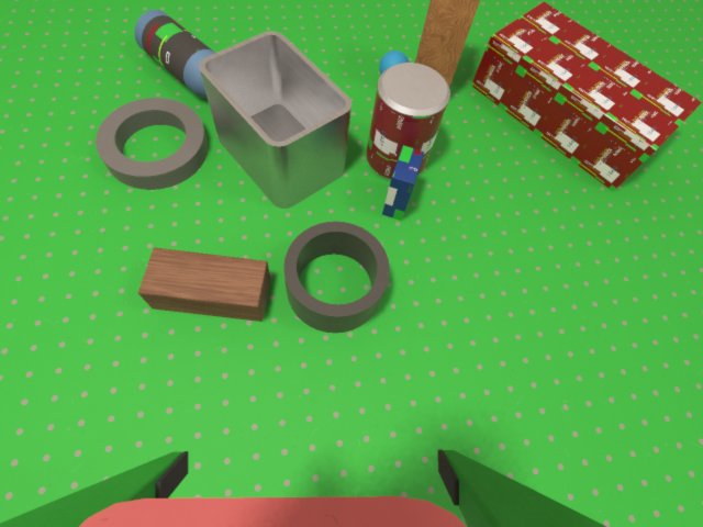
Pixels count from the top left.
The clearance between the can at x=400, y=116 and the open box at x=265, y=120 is 2.9 cm.
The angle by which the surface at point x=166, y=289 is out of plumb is 89°.
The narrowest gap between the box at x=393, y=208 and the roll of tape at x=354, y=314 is 5.5 cm.
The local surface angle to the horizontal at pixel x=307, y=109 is 90°.
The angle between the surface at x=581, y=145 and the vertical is 0°.
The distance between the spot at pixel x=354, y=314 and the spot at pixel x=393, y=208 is 14.5 cm.
